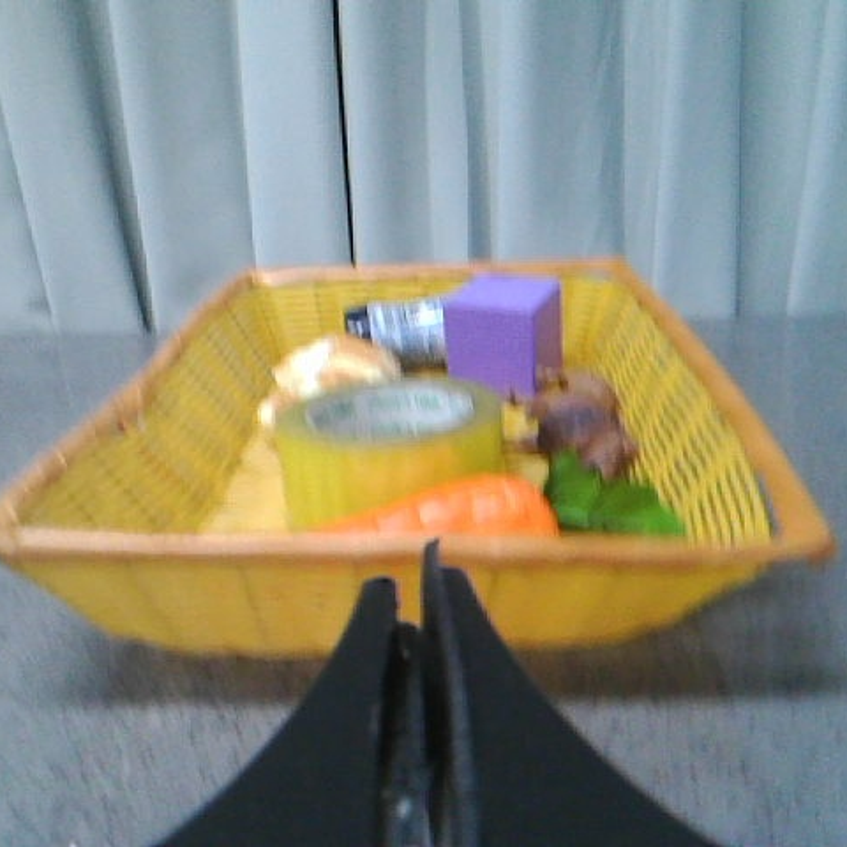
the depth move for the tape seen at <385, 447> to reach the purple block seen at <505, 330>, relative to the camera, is farther
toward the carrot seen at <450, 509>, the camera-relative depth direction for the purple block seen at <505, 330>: closer
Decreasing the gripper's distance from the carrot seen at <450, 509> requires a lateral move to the right.
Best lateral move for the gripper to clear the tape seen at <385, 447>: right.
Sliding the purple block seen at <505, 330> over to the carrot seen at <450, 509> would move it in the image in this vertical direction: down.
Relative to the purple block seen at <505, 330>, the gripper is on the left.
